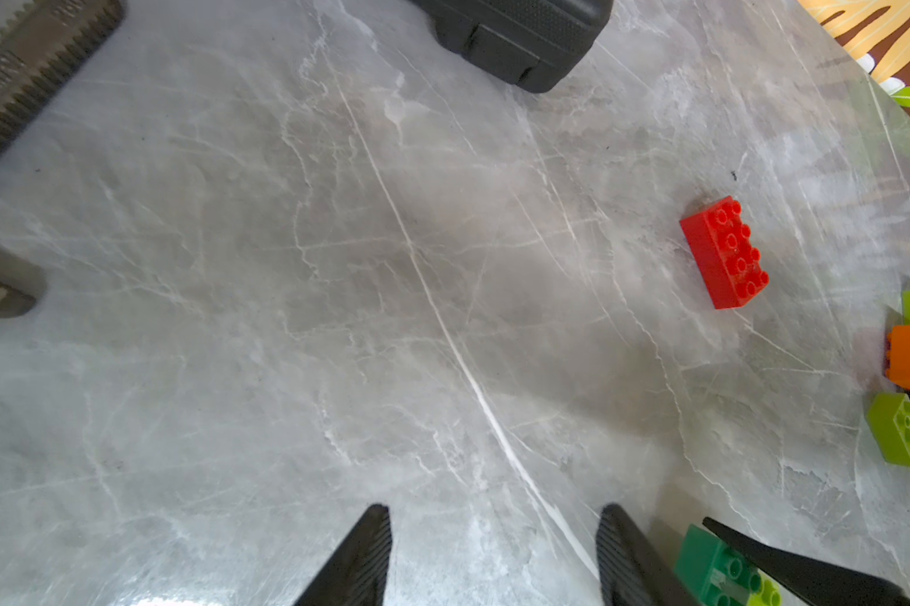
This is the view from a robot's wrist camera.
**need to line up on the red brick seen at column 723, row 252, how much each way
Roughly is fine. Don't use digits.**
Right one hundred fifty-one millimetres, up two millimetres

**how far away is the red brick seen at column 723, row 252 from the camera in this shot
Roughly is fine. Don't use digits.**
Two hundred fifty-six millimetres

